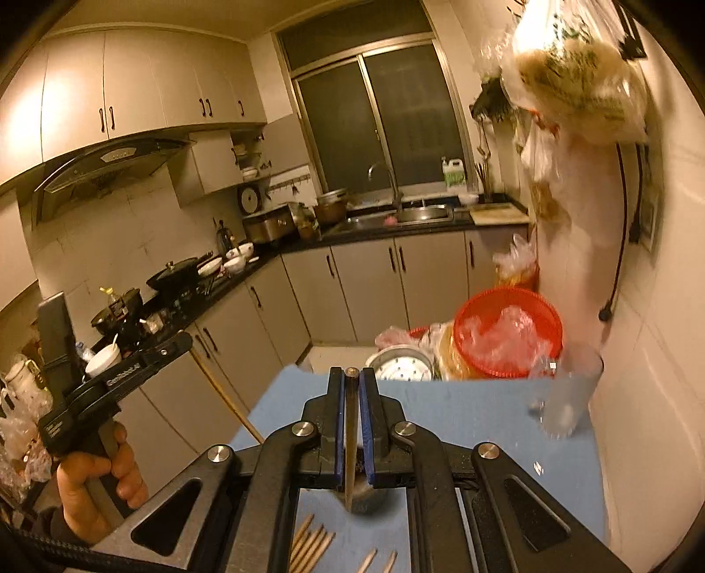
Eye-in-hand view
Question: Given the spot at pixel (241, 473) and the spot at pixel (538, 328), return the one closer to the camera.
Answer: The spot at pixel (241, 473).

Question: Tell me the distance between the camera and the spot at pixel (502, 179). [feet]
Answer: Approx. 4.4 ft.

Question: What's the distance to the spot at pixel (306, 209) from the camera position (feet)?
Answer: Approx. 6.2 ft.

